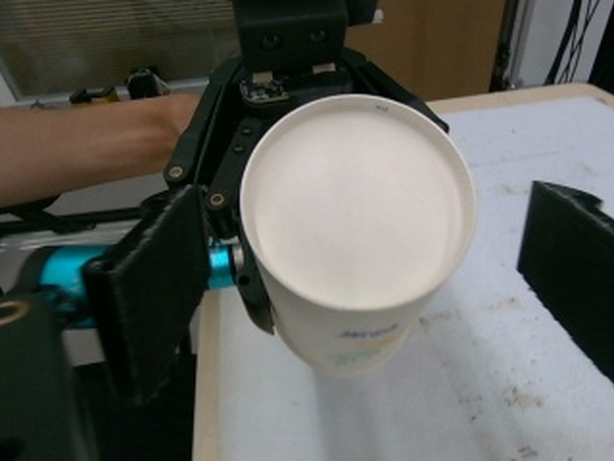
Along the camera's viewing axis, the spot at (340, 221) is 10.1cm out.
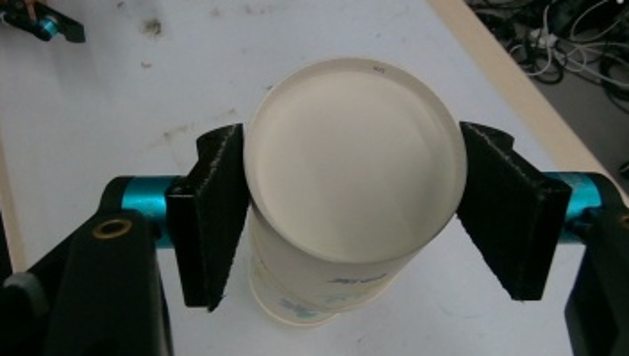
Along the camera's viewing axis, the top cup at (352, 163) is 10.0cm out.
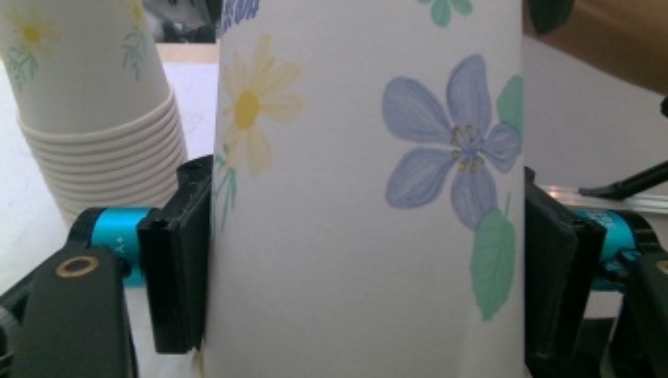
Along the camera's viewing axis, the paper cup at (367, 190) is 6.2cm out.
